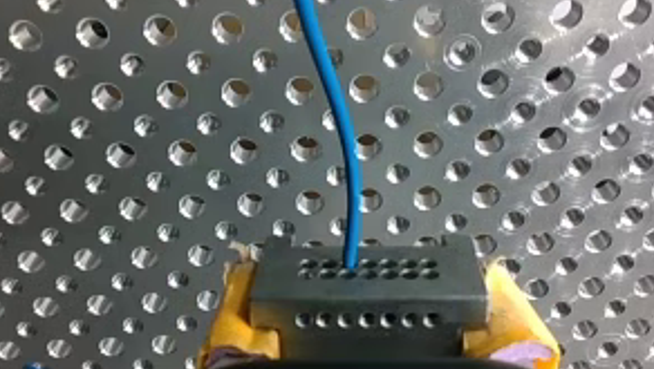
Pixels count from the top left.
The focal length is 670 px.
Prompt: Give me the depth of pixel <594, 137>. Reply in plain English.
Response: The distance from the camera to pixel <594, 137> is 216 mm.

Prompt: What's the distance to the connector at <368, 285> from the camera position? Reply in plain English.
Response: Measured from the camera, the connector at <368, 285> is 120 mm away.

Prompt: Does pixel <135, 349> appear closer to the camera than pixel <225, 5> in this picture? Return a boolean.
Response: false

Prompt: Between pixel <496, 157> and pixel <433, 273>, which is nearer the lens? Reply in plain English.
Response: Out of pixel <433, 273> and pixel <496, 157>, closest to the camera is pixel <433, 273>.

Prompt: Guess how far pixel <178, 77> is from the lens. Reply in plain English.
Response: The scene depth at pixel <178, 77> is 211 mm.

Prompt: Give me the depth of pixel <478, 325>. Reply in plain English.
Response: The range from the camera to pixel <478, 325> is 117 mm.

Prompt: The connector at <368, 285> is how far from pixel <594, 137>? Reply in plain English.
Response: Between pixel <594, 137> and the connector at <368, 285>, the distance is 129 mm.

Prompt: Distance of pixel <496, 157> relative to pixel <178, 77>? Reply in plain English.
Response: The segment joining pixel <178, 77> and pixel <496, 157> has a length of 105 mm.

